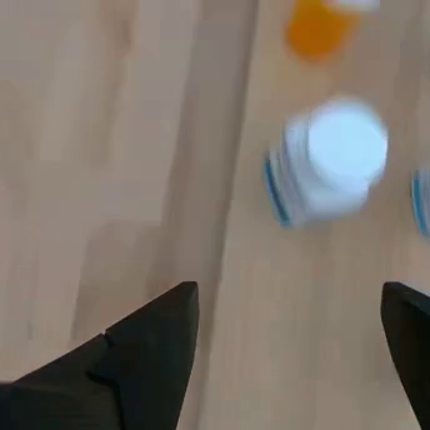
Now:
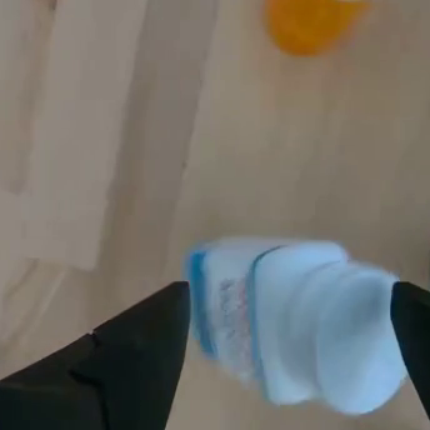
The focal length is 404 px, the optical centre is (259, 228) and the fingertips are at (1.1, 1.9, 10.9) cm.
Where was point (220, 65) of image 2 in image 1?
[259, 70]
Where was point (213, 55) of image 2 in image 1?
[254, 63]
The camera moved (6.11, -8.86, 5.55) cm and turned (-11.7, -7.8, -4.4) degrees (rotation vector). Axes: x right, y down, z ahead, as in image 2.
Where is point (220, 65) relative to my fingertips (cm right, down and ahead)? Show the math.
In image 1: (259, 70)
Lens distortion: small
Without the rotation = (259, 70) rotated by (11.7, 7.8, 4.4) degrees = (335, -35)
Disparity in x = 335 − 220 = 115 px
Pixels from centre = 335 − 259 = 76 px
Depth = (focal length × move right − pixels from centre × move ahead) / disparity = (404 × 6.11 − 76 × 5.55) / 115 = (2468.44 − 421.8) / 115 = 2046.64 / 115 = 17.8 cm
Right of the camera = (x − centre x) × depth / focal length = (220 − 259) × 17.8 / 404 = -1.7 cm
Down from the camera = (y − centre y) × depth / focal length = (65 − 228) × 17.8 / 404 = -7.2 cm
From the fingertips = (right, down, depth) − fingertips = (-1.7, -7.2, 17.8) − (1.1, 1.9, 10.9) = (-2.8, -9.1, 6.9) cm
Between the fingers? no
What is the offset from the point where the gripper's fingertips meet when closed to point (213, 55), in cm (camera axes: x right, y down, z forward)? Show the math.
In image 1: (254, 63)
Lens distortion: small
Without the rotation = (254, 63) rotated by (11.7, 7.8, 4.4) degrees = (330, -44)
Disparity in x = 330 − 213 = 117 px
Pixels from centre = 330 − 259 = 71 px
Depth = (focal length × move right − pixels from centre × move ahead) / disparity = (404 × 6.11 − 71 × 5.55) / 117 = (2468.44 − 394.05) / 117 = 2074.39 / 117 = 17.7 cm
Right of the camera = (x − centre x) × depth / focal length = (213 − 259) × 17.7 / 404 = -2.0 cm
Down from the camera = (y − centre y) × depth / focal length = (55 − 228) × 17.7 / 404 = -7.6 cm
From the fingertips = (right, down, depth) − fingertips = (-2.0, -7.6, 17.7) − (1.1, 1.9, 10.9) = (-3.1, -9.5, 6.8) cm
Between the fingers? no
